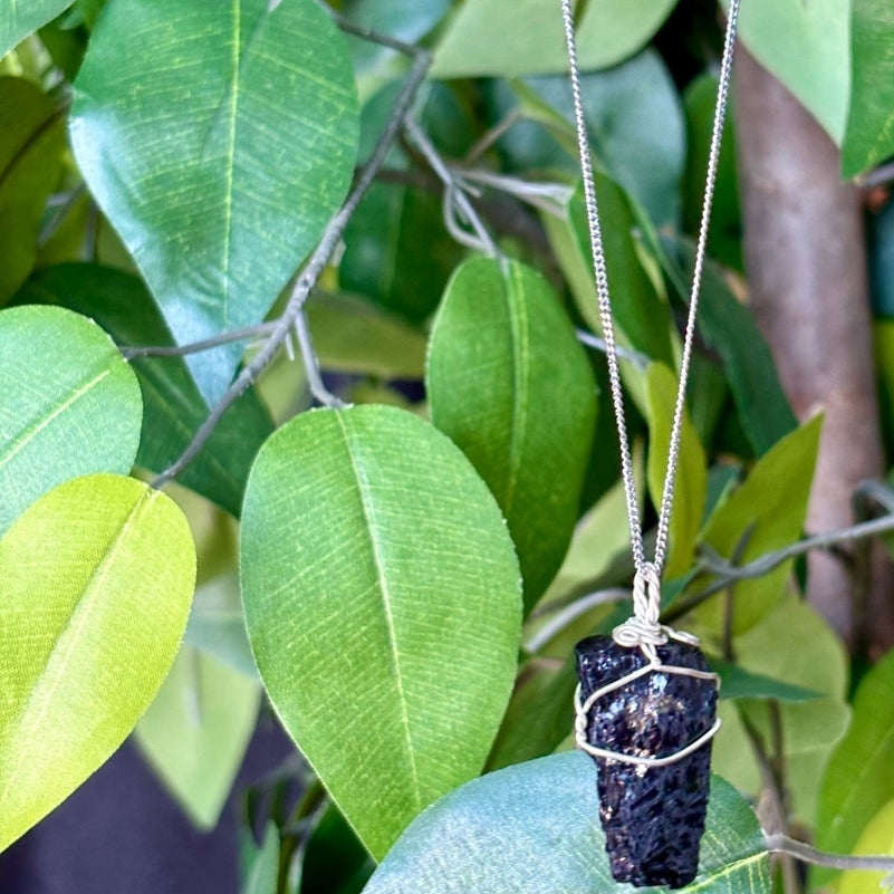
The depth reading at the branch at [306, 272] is 9.8 in.
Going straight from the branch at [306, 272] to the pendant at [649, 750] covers 3.0 in.
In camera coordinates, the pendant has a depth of 8.7 in.
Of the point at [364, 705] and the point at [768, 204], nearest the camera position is the point at [364, 705].
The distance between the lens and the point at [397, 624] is 8.8 in.
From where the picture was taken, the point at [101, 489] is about 8.6 in away.
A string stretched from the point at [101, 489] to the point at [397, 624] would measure 1.5 in.
